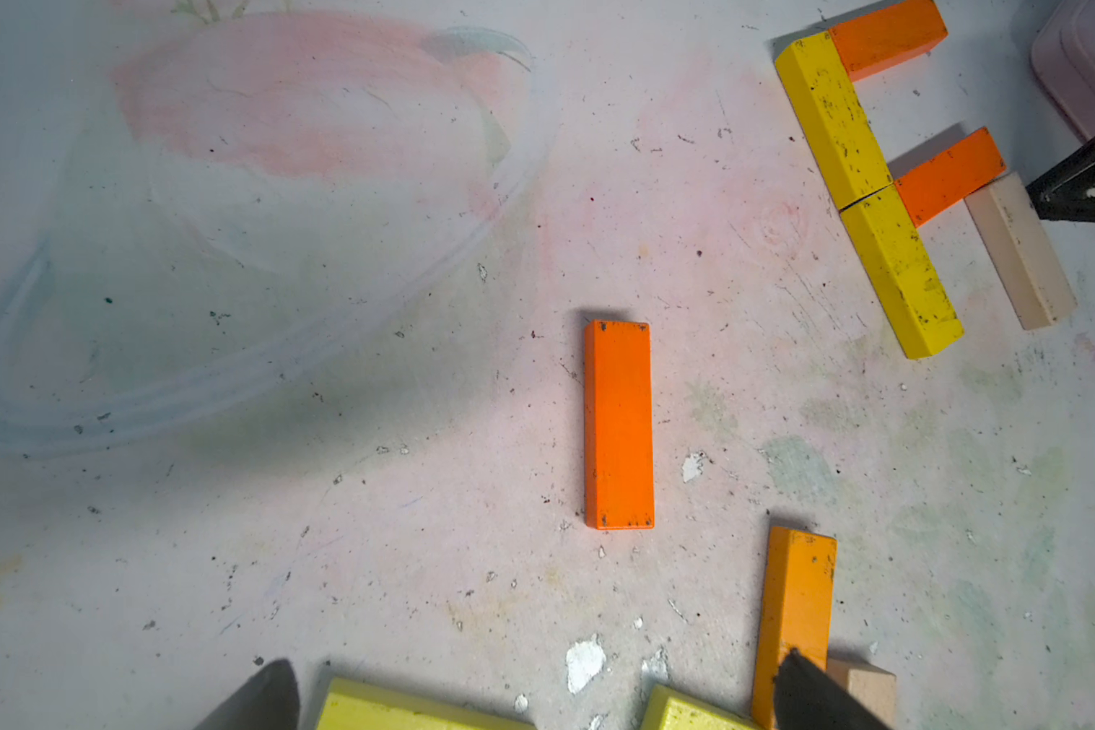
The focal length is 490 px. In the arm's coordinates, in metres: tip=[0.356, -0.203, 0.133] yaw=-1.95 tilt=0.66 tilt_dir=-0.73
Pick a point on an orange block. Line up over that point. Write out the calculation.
Orange block: at (620, 505)
Going straight down, the gripper lands at: (465, 551)
Gap right in the image ≈ 0.065 m
Gap up in the image ≈ 0.018 m
Image right, in the arm's axes = (cos(yaw), sin(yaw)) = (cos(-1.95), sin(-1.95)) = (-0.370, -0.929)
Image up, in the arm's axes = (-sin(yaw), cos(yaw)) = (0.929, -0.370)
Move = gap right × image right + gap up × image up = 0.065 × (-0.370, -0.929) + 0.018 × (0.929, -0.370) = (-0.007, -0.067) m
Goal = tip + move = (0.356, -0.203) + (-0.007, -0.067) = (0.349, -0.270) m
Length of the move = √((-0.007)² + (-0.067)²) = 0.067 m
Already lined up (within 0.02 m)? 0.067 ≥ 0.02, so no
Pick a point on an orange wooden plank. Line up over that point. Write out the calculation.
Orange wooden plank: at (894, 32)
Going straight down, the gripper lands at: (465, 551)
Gap right in the image ≈ 0.238 m
Gap up in the image ≈ 0.266 m
Image right, in the arm's axes = (cos(yaw), sin(yaw)) = (cos(-1.95), sin(-1.95)) = (-0.370, -0.929)
Image up, in the arm's axes = (-sin(yaw), cos(yaw)) = (0.929, -0.370)
Move = gap right × image right + gap up × image up = 0.238 × (-0.370, -0.929) + 0.266 × (0.929, -0.370) = (0.159, -0.320) m
Goal = tip + move = (0.356, -0.203) + (0.159, -0.320) = (0.515, -0.523) m
Length of the move = √(0.159² + (-0.320)²) = 0.357 m
Already lined up (within 0.02 m)? 0.357 ≥ 0.02, so no
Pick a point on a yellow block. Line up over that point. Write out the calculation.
Yellow block: at (813, 72)
Going straight down, the gripper lands at: (465, 551)
Gap right in the image ≈ 0.181 m
Gap up in the image ≈ 0.232 m
Image right, in the arm's axes = (cos(yaw), sin(yaw)) = (cos(-1.95), sin(-1.95)) = (-0.370, -0.929)
Image up, in the arm's axes = (-sin(yaw), cos(yaw)) = (0.929, -0.370)
Move = gap right × image right + gap up × image up = 0.181 × (-0.370, -0.929) + 0.232 × (0.929, -0.370) = (0.149, -0.254) m
Goal = tip + move = (0.356, -0.203) + (0.149, -0.254) = (0.505, -0.457) m
Length of the move = √(0.149² + (-0.254)²) = 0.294 m
Already lined up (within 0.02 m)? 0.294 ≥ 0.02, so no
